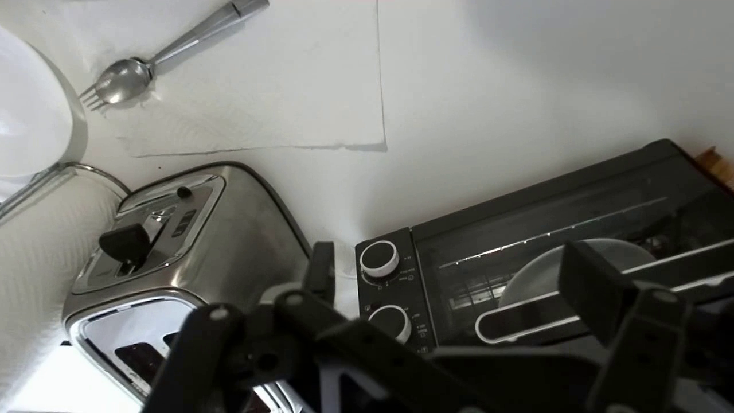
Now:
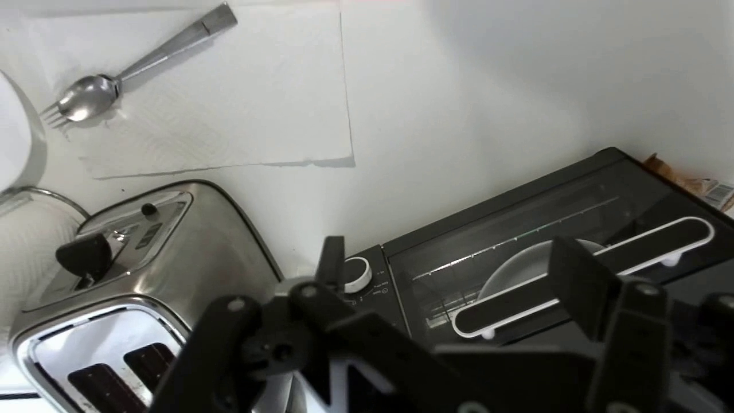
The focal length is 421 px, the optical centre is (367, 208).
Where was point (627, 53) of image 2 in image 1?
[696, 34]
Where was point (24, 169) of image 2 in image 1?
[68, 147]
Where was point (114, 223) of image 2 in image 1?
[152, 203]
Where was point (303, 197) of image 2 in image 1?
[333, 179]
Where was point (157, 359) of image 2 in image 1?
hidden
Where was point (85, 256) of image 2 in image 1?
[125, 244]
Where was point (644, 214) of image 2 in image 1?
[692, 219]
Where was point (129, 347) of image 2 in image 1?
[167, 330]
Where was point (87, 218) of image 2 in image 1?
[128, 194]
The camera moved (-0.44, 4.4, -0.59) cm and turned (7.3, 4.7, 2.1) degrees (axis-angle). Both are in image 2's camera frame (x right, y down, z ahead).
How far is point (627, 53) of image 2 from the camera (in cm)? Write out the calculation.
Same point in image 1: (696, 34)
Lens distortion: small
Corrected for the turn = (696, 34) rotated by (-7.3, -4.7, -2.1) degrees = (626, 92)
Parallax in y = 92 - 53 = 39 px
Pixels from centre = 92 - 208 = -116 px
Depth = (focal length * move down - pixels from centre * move ahead) / parallax = (421 * 4.4 - (-116) * (-0.59)) / 39 = (1852.4 - 68.44) / 39 = 1783.96 / 39 = 45.7 cm
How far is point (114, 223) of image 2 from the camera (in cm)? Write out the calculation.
Same point in image 1: (152, 203)
Lens distortion: small
Corrected for the turn = (152, 203) rotated by (-7.3, -4.7, -2.1) degrees = (105, 267)
Parallax in y = 267 - 223 = 44 px
Pixels from centre = 267 - 208 = 59 px
Depth = (focal length * move down - pixels from centre * move ahead) / parallax = (421 * 4.4 - 59 * (-0.59)) / 44 = (1852.4 - (-34.81)) / 44 = 1887.21 / 44 = 42.9 cm
